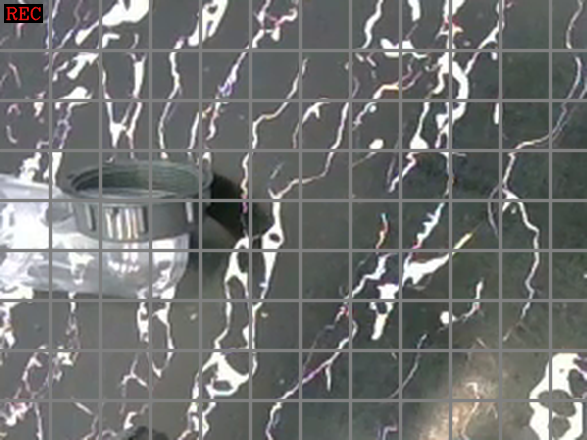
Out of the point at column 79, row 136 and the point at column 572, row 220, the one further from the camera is the point at column 79, row 136.
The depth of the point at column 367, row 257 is 419 millimetres.
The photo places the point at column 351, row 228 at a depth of 427 millimetres.
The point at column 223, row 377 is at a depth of 439 millimetres.
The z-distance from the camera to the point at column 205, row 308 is 453 millimetres.
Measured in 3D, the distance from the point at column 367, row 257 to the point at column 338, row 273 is 17 millimetres.
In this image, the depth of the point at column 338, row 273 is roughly 425 millimetres.
